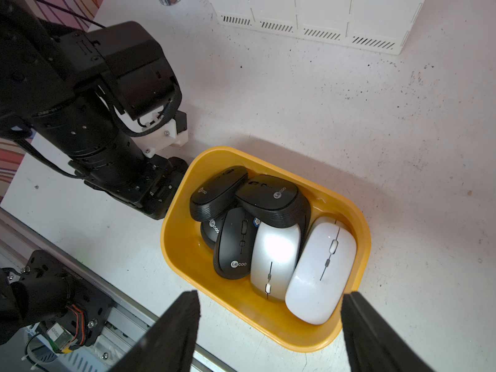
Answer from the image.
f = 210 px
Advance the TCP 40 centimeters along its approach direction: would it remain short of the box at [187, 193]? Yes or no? no
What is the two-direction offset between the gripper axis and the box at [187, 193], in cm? 12.8 to the left and 5.4 down
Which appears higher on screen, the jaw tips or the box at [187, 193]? the box at [187, 193]
